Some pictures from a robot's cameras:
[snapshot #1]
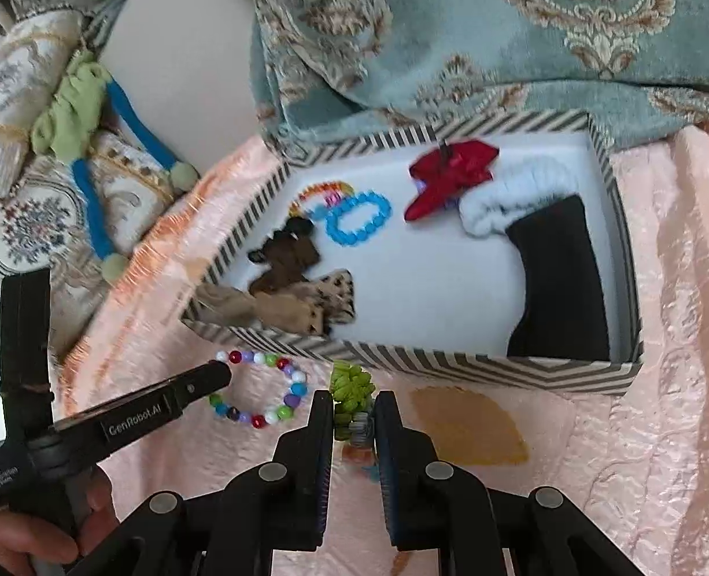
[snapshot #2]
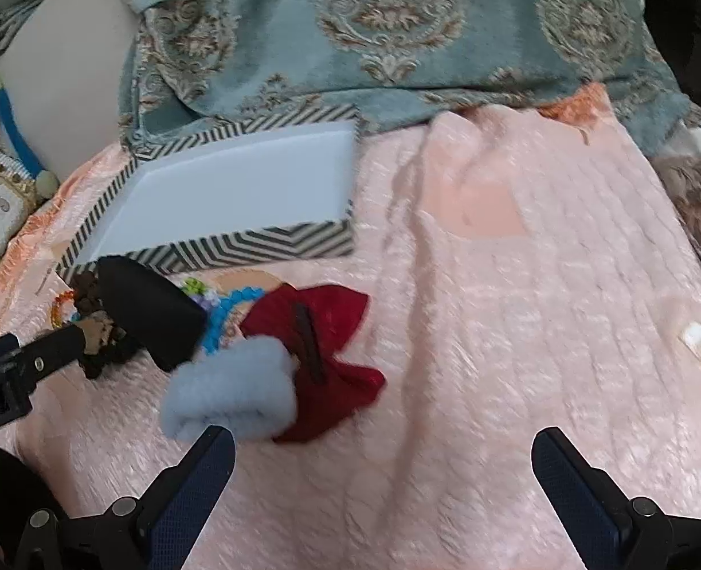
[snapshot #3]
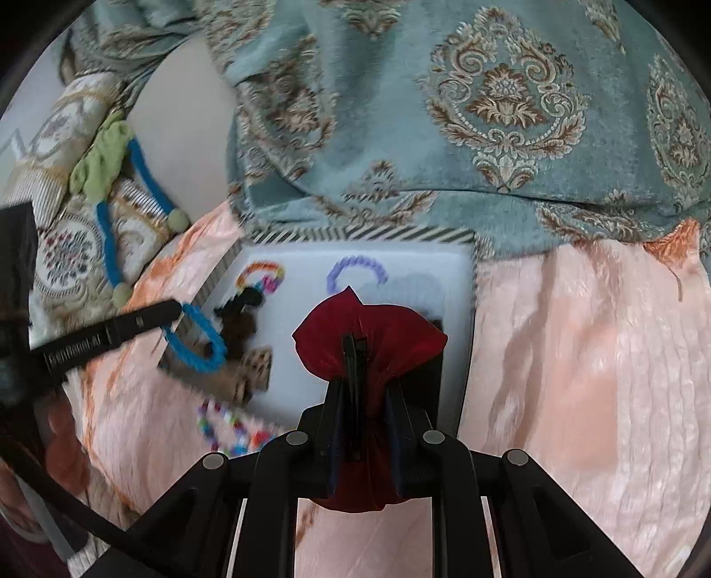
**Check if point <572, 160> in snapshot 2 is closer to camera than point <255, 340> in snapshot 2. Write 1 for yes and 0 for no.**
0

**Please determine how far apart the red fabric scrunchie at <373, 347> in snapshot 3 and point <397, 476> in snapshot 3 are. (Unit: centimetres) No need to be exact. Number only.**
6

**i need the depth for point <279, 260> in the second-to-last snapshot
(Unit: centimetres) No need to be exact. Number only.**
28

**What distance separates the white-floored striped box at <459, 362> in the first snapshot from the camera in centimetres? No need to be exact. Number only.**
16

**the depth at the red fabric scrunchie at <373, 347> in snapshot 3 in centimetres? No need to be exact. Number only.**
12

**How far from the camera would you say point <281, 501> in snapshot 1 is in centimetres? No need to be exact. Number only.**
7

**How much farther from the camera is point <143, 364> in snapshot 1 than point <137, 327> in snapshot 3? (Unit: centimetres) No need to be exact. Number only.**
20

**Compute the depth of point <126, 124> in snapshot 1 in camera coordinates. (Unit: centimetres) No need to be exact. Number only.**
67

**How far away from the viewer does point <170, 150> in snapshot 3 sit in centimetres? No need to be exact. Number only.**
49

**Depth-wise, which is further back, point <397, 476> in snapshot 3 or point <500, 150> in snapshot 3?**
point <500, 150> in snapshot 3

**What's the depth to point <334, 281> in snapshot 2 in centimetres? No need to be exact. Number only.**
26

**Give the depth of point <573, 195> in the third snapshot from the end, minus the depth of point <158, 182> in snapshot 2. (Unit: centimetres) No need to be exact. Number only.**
-24

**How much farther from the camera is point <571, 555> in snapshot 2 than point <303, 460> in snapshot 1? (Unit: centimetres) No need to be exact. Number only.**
3

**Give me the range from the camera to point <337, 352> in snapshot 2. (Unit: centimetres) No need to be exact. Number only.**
21

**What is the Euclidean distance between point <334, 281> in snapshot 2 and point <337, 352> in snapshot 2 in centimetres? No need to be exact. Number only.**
7

